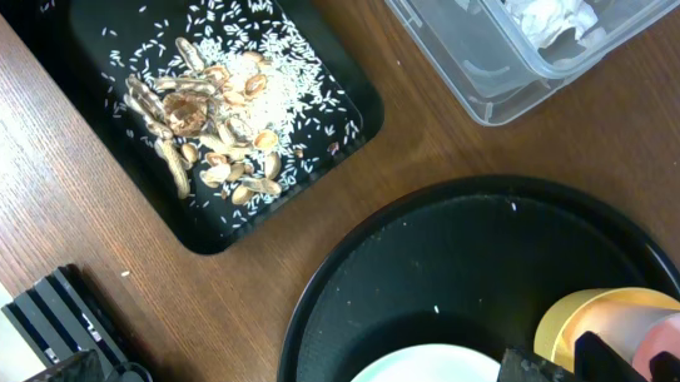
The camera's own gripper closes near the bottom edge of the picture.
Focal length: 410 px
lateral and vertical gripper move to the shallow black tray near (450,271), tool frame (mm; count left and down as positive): (-126, +118)
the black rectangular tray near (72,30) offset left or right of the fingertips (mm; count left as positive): +196
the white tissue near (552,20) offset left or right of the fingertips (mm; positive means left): -196
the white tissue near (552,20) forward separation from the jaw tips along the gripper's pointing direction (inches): 11.3
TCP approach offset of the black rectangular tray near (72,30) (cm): 30.5
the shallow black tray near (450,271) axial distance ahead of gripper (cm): 23.1
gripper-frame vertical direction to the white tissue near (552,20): up
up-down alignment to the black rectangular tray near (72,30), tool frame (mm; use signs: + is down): -71
